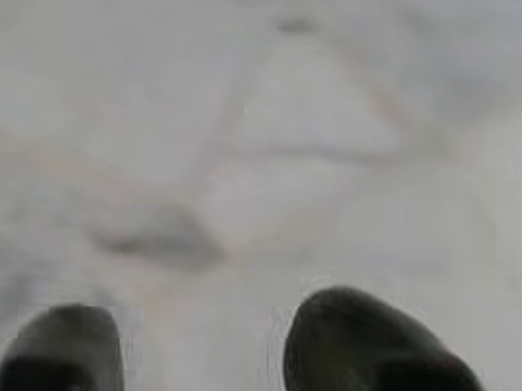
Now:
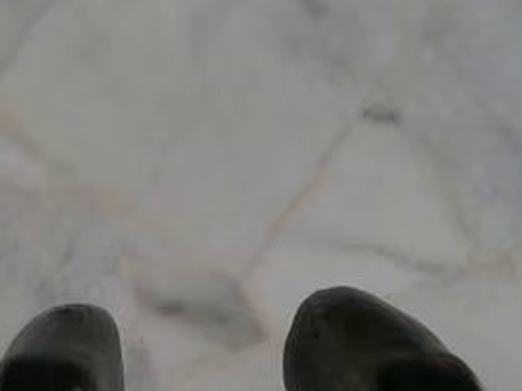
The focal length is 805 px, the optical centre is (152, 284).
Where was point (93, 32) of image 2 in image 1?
out of view
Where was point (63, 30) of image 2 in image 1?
out of view
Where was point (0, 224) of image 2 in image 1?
out of view
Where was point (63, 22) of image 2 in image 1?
out of view
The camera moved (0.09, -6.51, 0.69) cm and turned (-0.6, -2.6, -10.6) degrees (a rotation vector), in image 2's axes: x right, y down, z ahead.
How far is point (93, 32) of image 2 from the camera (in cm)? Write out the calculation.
Same point in image 1: out of view, so can't triangulate
Depth by eye ~ 82.6 cm
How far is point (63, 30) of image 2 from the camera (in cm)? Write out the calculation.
Same point in image 1: out of view, so can't triangulate
Depth by eye ~ 83.0 cm
